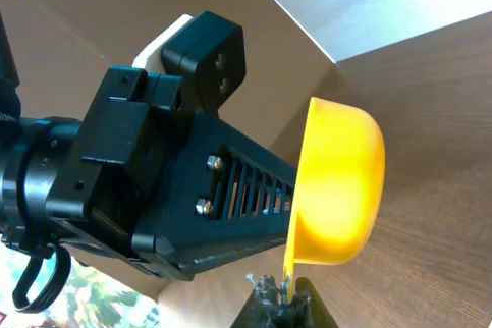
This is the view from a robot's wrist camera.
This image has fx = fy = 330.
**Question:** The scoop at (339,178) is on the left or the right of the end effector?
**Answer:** Right.

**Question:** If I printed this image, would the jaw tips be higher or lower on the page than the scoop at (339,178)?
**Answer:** Lower.

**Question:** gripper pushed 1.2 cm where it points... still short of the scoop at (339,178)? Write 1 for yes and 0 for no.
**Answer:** 1

